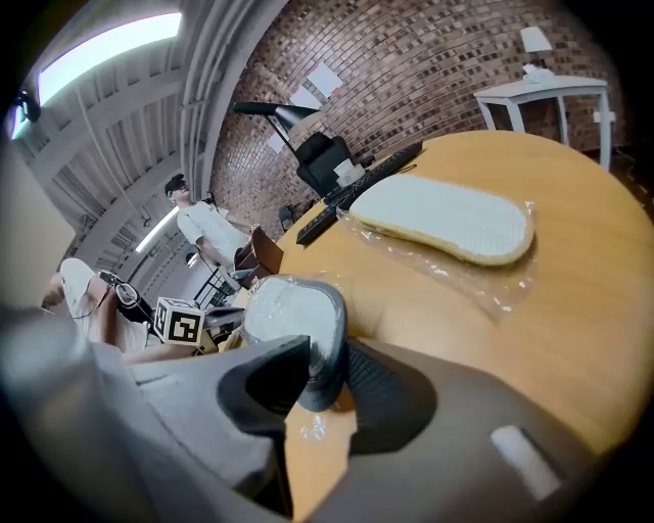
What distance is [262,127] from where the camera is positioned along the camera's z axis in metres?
1.43

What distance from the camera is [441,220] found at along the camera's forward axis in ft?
0.40

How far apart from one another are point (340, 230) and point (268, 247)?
25.2 cm

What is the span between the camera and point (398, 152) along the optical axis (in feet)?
1.23

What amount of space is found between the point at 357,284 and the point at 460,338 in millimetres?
120

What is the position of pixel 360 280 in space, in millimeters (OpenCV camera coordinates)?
(37, 23, 184)

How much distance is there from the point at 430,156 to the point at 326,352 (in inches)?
17.09

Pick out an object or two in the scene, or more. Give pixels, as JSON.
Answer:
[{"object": "grey sole", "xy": [290, 305]}]

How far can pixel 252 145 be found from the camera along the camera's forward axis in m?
1.68

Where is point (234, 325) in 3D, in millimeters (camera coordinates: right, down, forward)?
(-208, 141, 293)

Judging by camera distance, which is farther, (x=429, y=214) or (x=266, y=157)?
(x=266, y=157)

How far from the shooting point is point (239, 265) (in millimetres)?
414

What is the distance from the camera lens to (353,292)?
178 mm

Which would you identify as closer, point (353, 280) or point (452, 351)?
point (452, 351)

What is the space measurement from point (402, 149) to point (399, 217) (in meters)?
0.37

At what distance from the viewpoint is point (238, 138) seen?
1.64 metres

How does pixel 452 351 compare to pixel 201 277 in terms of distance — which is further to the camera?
pixel 201 277

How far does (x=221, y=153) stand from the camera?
194.3cm
